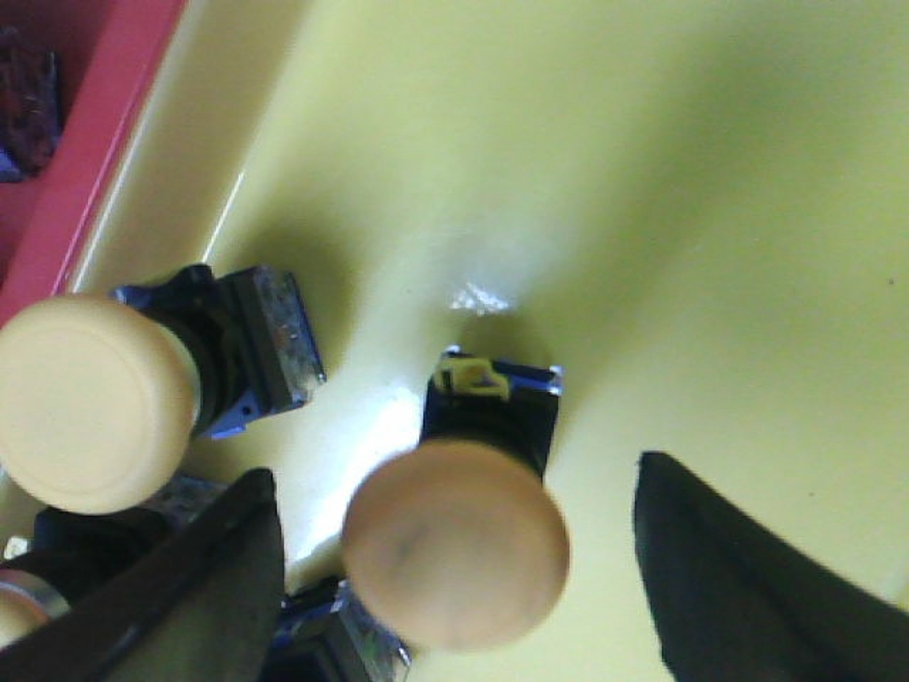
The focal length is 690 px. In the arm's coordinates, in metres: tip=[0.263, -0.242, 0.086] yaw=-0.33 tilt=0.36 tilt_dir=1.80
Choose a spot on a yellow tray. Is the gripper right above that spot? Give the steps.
Yellow tray: at (648, 198)
Where the gripper would land: (464, 513)
Gap right in the picture ≈ 0.035 m
Gap up in the picture ≈ 0.058 m
Picture right, in the arm's axes = (cos(yaw), sin(yaw)) = (cos(-0.33), sin(-0.33)) = (0.946, -0.324)
Picture up, in the arm's axes = (-sin(yaw), cos(yaw)) = (0.324, 0.946)
Move = gap right × picture right + gap up × picture up = 0.035 × (0.946, -0.324) + 0.058 × (0.324, 0.946) = (0.052, 0.044) m
Target = tip + move = (0.263, -0.242) + (0.052, 0.044) = (0.315, -0.198) m
Length of the move = √(0.052² + 0.044²) = 0.068 m
Lined up (within 0.02 m)? 0.068 ≥ 0.02, so no
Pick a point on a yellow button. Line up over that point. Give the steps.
Yellow button: at (100, 384)
Where the gripper would land: (464, 513)
Gap right in the picture ≈ -0.058 m
Gap up in the picture ≈ 0.025 m
Picture right, in the arm's axes = (cos(yaw), sin(yaw)) = (cos(-0.33), sin(-0.33)) = (0.946, -0.324)
Picture up, in the arm's axes = (-sin(yaw), cos(yaw)) = (0.324, 0.946)
Move = gap right × picture right + gap up × picture up = -0.058 × (0.946, -0.324) + 0.025 × (0.324, 0.946) = (-0.047, 0.042) m
Target = tip + move = (0.263, -0.242) + (-0.047, 0.042) = (0.216, -0.200) m
Length of the move = √((-0.047)² + 0.042²) = 0.063 m
Lined up to begin with (within 0.02 m)? 0.063 ≥ 0.02, so no
